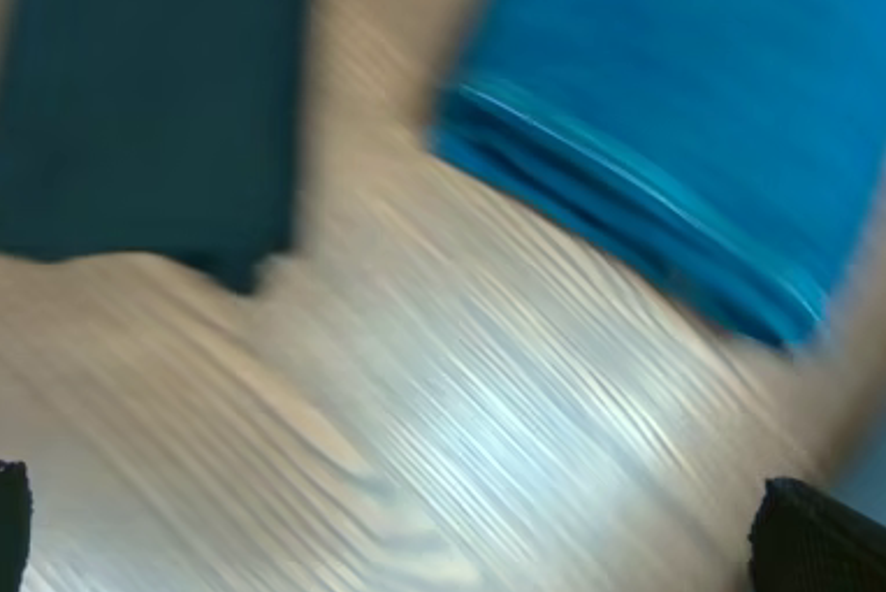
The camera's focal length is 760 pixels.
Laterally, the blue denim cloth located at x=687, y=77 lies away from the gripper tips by 13.7 cm to the right.
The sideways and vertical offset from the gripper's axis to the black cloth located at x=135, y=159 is 10.9 cm to the left and 4.0 cm down.
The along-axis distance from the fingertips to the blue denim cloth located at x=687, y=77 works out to 27.1 cm.
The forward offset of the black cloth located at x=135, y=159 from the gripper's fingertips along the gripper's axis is 23.6 cm.
